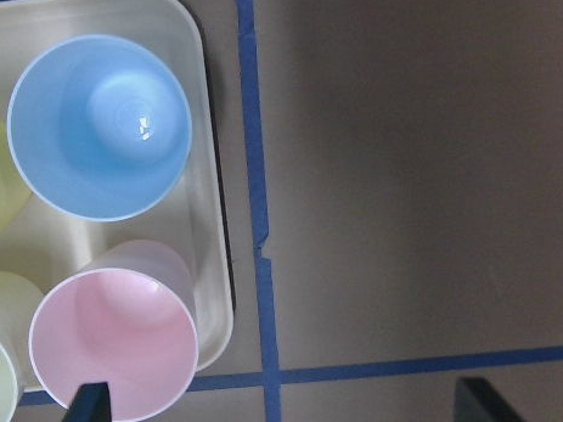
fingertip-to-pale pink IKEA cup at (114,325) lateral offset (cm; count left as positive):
+8.6
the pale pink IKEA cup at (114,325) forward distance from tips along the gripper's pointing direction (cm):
17.4
